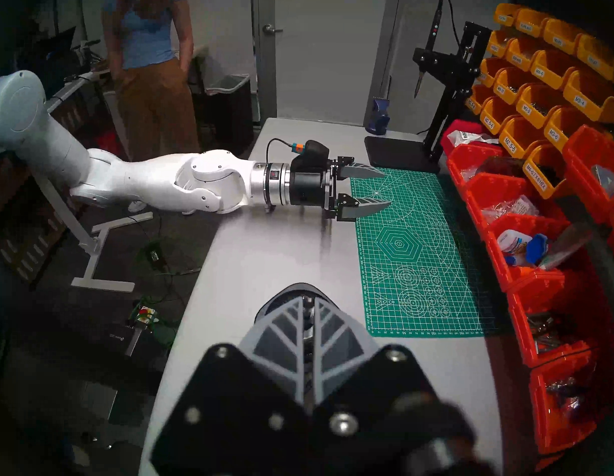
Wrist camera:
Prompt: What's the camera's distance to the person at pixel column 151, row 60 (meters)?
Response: 1.000 m

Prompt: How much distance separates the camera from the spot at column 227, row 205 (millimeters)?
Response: 435 mm

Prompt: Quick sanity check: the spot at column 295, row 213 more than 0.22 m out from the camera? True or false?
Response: True

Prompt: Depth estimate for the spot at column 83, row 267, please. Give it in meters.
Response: 1.369 m

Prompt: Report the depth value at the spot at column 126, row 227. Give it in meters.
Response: 1.601 m

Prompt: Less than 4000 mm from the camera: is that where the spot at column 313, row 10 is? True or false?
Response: True

